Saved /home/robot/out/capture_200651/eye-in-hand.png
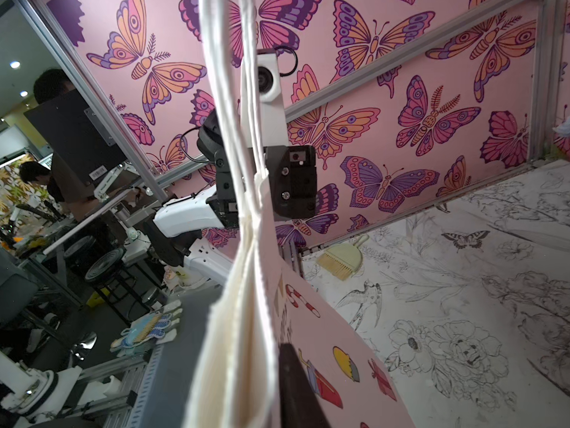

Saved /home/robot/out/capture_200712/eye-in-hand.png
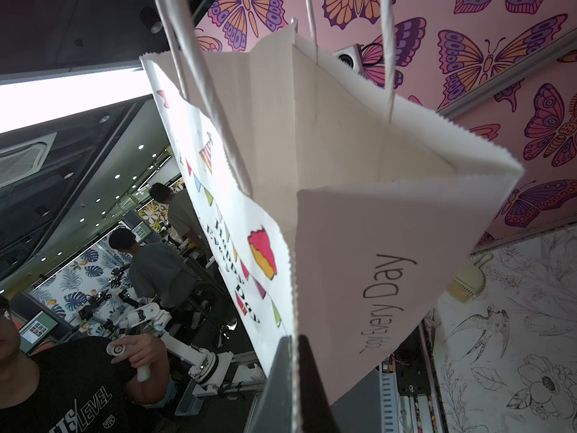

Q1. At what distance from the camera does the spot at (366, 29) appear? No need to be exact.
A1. Depth: 22 inches.

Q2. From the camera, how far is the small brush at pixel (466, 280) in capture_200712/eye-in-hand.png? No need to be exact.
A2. 26 inches, roughly.

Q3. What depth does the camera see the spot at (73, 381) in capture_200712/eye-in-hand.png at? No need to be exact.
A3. About 28 inches.

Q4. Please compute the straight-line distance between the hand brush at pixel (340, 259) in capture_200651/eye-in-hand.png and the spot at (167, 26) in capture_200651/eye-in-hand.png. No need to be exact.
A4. It's about 28 inches.

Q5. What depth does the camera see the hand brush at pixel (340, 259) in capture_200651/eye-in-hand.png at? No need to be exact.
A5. Looks like 30 inches.

